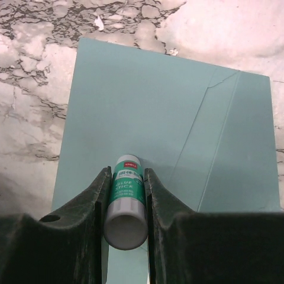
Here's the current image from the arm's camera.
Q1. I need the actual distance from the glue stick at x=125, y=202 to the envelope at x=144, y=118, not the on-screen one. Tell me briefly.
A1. Best guess: 2.9 inches.

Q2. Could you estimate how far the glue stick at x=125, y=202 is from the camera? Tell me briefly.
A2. The camera is 4.1 inches from the glue stick at x=125, y=202.

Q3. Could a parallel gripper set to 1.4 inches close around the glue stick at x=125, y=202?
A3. yes

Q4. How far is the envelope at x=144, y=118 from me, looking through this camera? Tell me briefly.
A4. Estimated at 6.4 inches.

